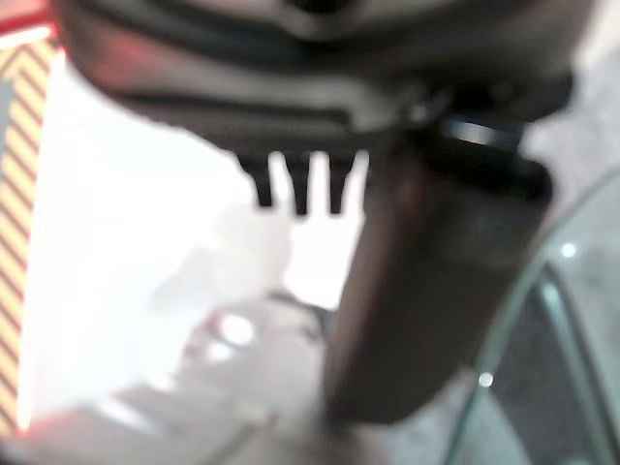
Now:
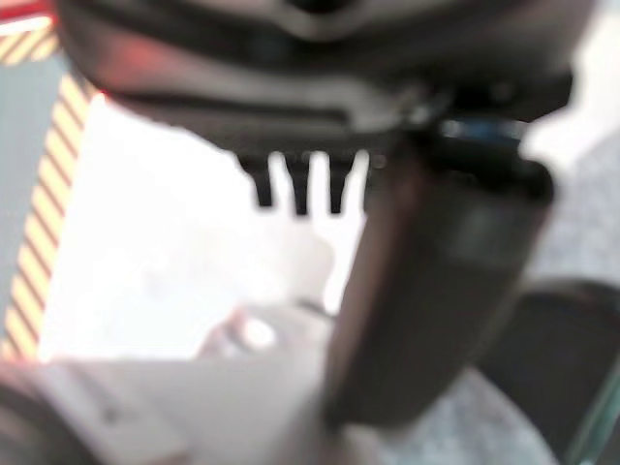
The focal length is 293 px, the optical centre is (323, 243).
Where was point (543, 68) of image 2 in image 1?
on the gripper
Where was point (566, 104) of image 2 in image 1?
on the gripper
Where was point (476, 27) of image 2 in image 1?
on the gripper
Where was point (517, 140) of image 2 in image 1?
on the gripper
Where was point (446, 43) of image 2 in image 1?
on the gripper
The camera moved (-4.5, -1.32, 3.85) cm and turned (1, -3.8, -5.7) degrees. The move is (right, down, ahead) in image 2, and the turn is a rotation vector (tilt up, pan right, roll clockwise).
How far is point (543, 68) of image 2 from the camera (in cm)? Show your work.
In image 1: it moves with the camera, so can't triangulate
Estimated depth: about 4.0 cm
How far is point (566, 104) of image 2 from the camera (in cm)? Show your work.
In image 1: it moves with the camera, so can't triangulate
Estimated depth: about 4.8 cm
